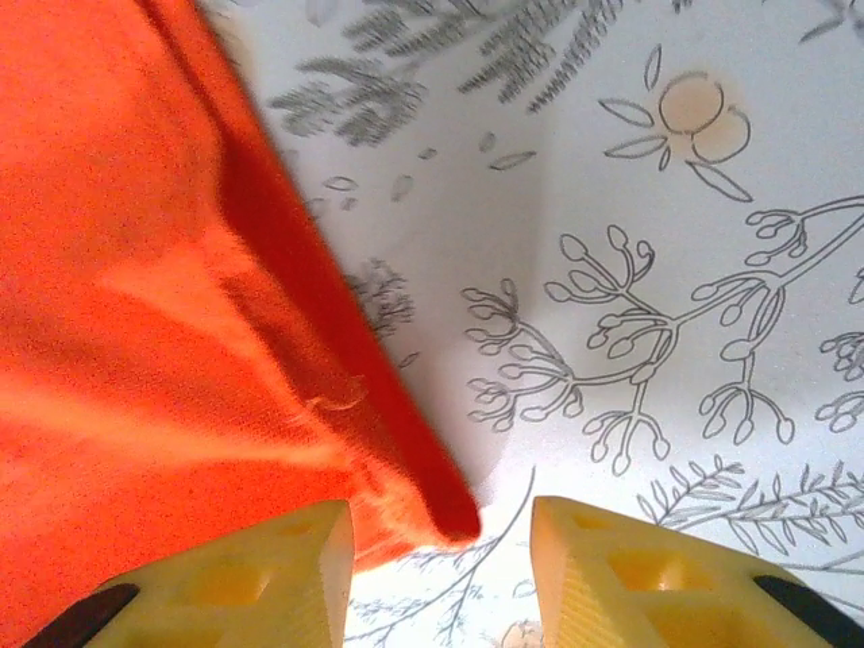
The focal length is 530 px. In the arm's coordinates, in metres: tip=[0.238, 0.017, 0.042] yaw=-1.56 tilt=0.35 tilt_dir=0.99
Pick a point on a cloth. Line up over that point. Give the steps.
Cloth: pixel (199, 384)
Where the gripper would land: (480, 442)
Error right in the image ≈ -0.075 m
Error up in the image ≈ 0.009 m
Image right, in the arm's axes = (cos(yaw), sin(yaw)) = (cos(-1.56), sin(-1.56)) = (0.011, -1.000)
Image up, in the arm's axes = (-sin(yaw), cos(yaw)) = (1.000, 0.011)
Move = error right * image right + error up * image up = -0.075 * (0.011, -1.000) + 0.009 * (1.000, 0.011) = (0.008, 0.075) m
New position = tip + move = (0.238, 0.017) + (0.008, 0.075) = (0.246, 0.092) m
Distance to move = sqrt(0.008^2 + 0.075^2) = 0.075 m
Already lined up (within 0.02 m)? 0.075 >= 0.02, so no
